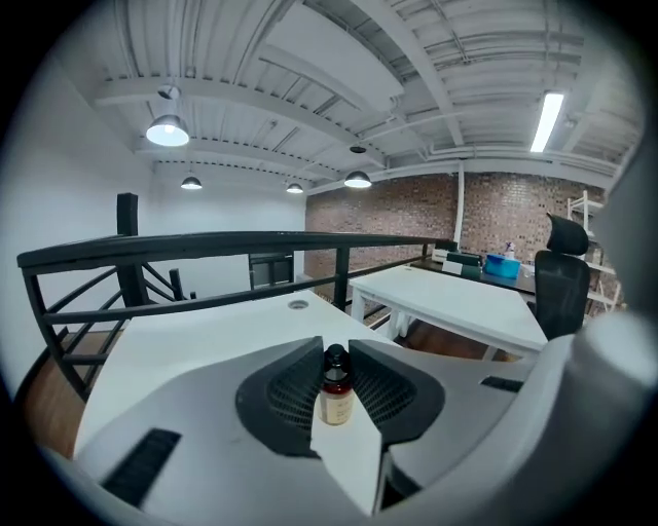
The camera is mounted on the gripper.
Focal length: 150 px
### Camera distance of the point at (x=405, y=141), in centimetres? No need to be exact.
264 cm

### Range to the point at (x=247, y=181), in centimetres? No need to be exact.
464 cm

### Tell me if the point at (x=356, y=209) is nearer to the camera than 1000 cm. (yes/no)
yes

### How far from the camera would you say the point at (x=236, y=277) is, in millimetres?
4911 mm

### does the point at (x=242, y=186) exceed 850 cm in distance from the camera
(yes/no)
no

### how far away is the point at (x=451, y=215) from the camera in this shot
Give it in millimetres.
2715 mm

